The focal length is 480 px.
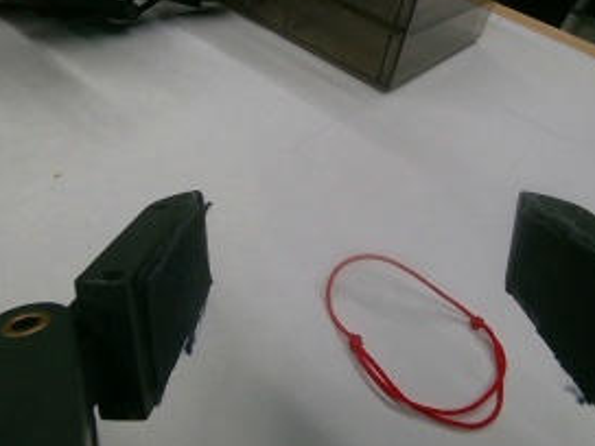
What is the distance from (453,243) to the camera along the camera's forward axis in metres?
0.190

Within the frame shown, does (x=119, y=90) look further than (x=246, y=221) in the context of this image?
Yes

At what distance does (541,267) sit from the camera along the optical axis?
3.55 inches

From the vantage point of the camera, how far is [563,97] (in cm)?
29.8

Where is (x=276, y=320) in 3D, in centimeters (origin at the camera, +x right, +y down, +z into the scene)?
(-0.6, 3.1, 15.4)

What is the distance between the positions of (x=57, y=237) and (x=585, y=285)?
0.156 meters

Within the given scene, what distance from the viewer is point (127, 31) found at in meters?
0.269

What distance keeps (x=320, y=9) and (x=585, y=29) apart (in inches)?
57.11

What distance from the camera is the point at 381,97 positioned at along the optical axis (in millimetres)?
261

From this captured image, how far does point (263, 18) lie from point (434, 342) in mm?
228

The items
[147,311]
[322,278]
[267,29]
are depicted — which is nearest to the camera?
[147,311]

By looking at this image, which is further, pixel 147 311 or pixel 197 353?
pixel 197 353

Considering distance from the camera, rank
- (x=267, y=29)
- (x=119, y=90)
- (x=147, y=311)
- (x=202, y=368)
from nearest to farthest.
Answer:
(x=147, y=311), (x=202, y=368), (x=119, y=90), (x=267, y=29)

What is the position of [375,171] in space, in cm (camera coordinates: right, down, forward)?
(3.6, -2.3, 21.4)

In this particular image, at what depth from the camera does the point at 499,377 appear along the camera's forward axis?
150 mm

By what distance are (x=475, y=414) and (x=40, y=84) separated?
0.226 m

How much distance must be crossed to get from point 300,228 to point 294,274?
0.022 metres

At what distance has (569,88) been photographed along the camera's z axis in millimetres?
310

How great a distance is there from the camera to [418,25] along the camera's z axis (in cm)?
24.6

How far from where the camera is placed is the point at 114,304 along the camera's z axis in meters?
0.068

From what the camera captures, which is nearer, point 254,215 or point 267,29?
point 254,215

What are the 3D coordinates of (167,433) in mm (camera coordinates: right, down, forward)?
(-34, 55, 126)

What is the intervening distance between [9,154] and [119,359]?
0.502 ft
